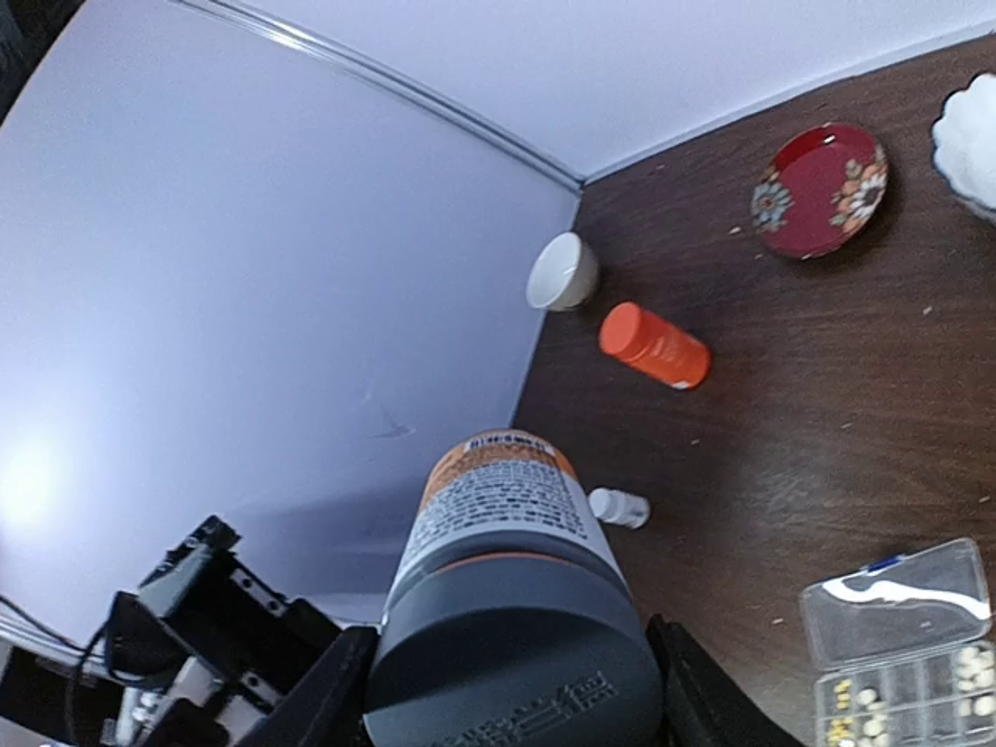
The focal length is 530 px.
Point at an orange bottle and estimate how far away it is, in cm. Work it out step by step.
Location: (648, 343)
Edge pixels: (643, 371), (668, 323)
Size in the image = √((668 - 643)² + (371 - 323)²) = 54 px
Real size ≈ 5.1 cm
Distance from the camera = focal length × real size / size in the image = 530 × 5.1 / 54 = 50.1 cm
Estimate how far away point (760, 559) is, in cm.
37.9
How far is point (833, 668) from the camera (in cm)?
28.2
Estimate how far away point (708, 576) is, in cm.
41.6
